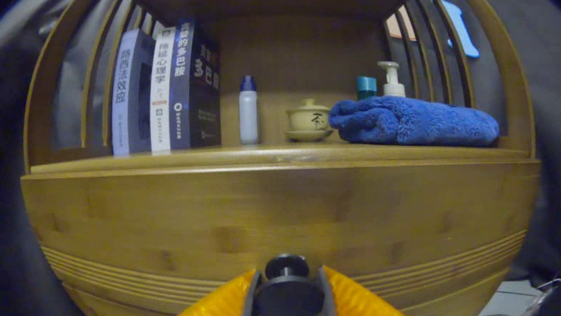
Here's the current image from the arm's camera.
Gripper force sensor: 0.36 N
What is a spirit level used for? It is used to check whether a surface is level or upright.
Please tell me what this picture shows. It shows a wooden shelf holding some books, a bottle, a small lidded cup, a blue towel and a few other items, seen from above a gripper.
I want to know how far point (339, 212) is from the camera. 13.2 cm.
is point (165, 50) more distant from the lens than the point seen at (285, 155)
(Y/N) Y.
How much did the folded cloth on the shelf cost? The photo can't show that.
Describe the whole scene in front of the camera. A light brown wooden shelf unit with slatted sides fills most of the view. Three upright books stand on the left, a bottle and a lidded cup are in the middle, and a fluffy blue towel lies on the right with a pump bottle behind it. Orange gripper parts can be seen at the bottom edge.
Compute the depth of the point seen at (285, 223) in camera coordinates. 13.2 cm.
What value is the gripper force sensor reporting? 0.36 N
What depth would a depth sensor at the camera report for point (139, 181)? 13.4 cm.
